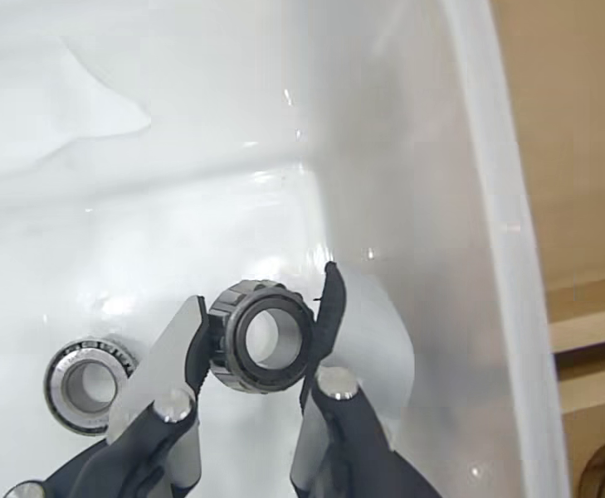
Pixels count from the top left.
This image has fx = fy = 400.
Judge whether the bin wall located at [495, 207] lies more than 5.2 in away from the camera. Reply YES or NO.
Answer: NO
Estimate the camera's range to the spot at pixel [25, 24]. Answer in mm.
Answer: 73 mm
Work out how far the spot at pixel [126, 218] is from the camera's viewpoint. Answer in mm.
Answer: 160 mm
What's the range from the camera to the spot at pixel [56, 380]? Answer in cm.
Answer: 13.5 cm
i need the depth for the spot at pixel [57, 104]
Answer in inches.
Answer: 3.9 in
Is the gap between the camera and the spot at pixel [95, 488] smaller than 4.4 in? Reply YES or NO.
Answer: YES
